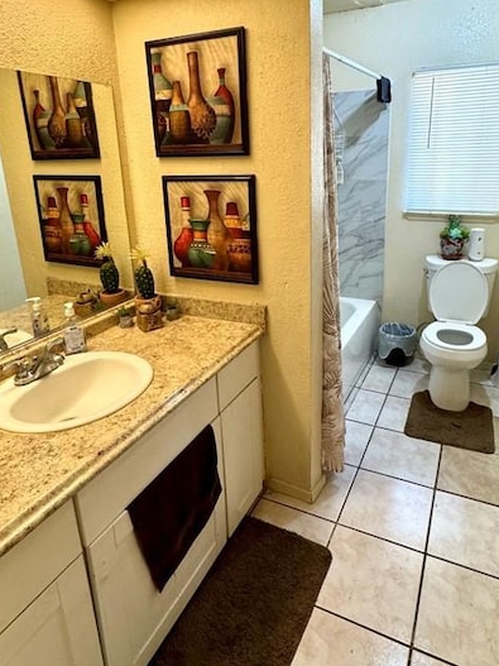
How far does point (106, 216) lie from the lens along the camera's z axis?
1847 millimetres

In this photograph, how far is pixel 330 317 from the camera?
1.96 metres

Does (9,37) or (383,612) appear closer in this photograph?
(9,37)

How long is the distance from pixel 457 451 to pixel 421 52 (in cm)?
250

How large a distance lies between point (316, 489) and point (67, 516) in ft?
4.34

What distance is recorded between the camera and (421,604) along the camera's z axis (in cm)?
167

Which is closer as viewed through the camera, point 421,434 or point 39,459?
point 39,459

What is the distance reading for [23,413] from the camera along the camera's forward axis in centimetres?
143

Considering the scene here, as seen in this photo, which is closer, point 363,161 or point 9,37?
point 9,37

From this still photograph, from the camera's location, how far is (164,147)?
174 cm

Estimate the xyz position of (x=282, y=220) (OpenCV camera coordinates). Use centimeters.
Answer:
(14, -46, 165)

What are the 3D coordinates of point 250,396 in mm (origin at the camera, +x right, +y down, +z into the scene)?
(14, 255, 1895)

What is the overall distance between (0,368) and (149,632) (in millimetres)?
966

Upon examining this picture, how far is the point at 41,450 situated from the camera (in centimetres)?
118

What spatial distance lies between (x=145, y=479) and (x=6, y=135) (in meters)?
1.22

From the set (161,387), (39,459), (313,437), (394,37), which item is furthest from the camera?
(394,37)

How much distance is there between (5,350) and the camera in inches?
60.3

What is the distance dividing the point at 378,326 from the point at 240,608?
220 centimetres

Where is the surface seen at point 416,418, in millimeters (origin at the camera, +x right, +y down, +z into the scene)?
(1040, 507, 2640)

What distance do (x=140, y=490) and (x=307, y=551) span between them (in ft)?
2.98

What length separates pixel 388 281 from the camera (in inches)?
125

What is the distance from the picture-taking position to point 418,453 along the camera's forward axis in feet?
7.80

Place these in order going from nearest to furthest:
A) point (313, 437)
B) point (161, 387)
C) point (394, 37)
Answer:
point (161, 387)
point (313, 437)
point (394, 37)
